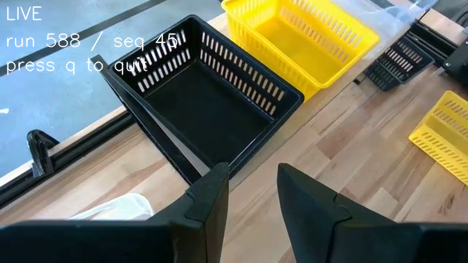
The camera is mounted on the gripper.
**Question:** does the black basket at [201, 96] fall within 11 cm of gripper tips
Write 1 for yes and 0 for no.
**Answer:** 0

